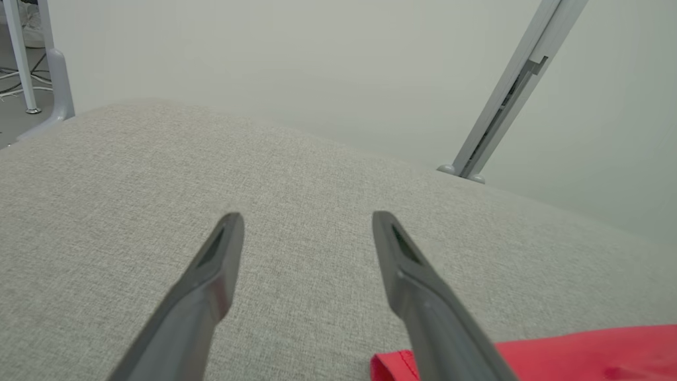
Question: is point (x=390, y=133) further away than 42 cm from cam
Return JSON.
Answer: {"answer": true}

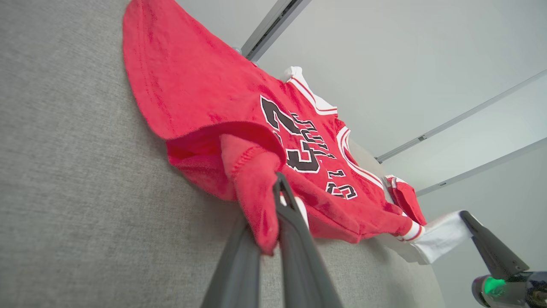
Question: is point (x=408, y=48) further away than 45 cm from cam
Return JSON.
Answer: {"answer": true}

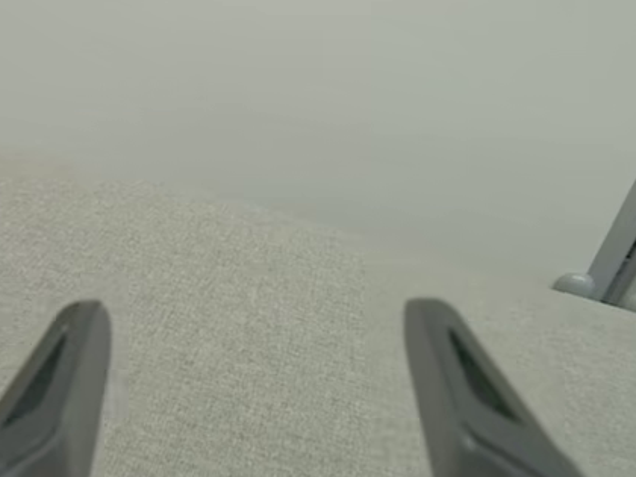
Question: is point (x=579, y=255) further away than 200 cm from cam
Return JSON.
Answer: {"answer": false}

